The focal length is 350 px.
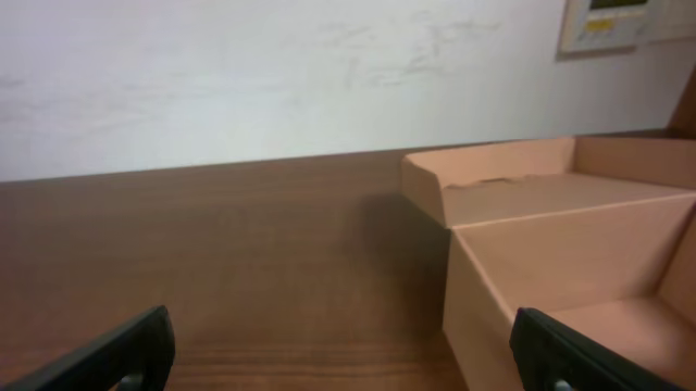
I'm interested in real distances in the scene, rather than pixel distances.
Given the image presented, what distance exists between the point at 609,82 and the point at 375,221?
47.4 centimetres

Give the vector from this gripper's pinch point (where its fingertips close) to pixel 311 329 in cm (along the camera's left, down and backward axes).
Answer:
(2.9, 8.2, -21.0)

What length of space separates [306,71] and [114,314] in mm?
414

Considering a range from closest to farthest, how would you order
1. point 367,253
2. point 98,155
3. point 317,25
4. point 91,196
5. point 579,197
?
point 579,197
point 367,253
point 317,25
point 91,196
point 98,155

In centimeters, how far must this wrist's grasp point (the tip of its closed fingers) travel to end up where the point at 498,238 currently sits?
19.5

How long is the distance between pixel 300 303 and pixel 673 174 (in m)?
0.331

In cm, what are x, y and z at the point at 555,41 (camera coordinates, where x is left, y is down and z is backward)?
(-32.5, -23.6, -54.0)

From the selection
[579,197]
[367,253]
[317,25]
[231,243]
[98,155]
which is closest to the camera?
[579,197]

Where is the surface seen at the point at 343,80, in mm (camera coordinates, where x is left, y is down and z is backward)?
(3, -182, -567)

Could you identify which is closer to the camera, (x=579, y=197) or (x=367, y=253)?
(x=579, y=197)

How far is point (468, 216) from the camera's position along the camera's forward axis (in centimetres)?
26.7

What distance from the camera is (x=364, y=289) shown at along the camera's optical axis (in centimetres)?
34.0

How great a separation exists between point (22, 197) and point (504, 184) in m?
0.747

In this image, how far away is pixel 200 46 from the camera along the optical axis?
1.762ft

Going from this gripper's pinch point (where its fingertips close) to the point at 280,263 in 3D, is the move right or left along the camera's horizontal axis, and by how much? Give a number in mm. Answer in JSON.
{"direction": "left", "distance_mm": 70}

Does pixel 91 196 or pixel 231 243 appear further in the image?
pixel 91 196

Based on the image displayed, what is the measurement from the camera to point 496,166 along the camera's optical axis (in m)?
0.381

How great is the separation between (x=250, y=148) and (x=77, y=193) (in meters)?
0.294

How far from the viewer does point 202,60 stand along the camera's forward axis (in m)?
0.548

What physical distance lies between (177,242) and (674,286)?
19.73 inches

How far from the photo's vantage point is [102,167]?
0.642 meters

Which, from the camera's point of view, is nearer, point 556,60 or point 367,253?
point 367,253

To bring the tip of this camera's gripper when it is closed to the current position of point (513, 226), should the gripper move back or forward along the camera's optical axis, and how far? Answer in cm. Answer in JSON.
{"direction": "forward", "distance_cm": 15.7}

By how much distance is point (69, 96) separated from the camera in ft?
1.889

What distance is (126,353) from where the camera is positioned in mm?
74

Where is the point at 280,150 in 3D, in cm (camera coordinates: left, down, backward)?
(11.5, -7.8, -62.8)

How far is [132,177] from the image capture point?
62.2 cm
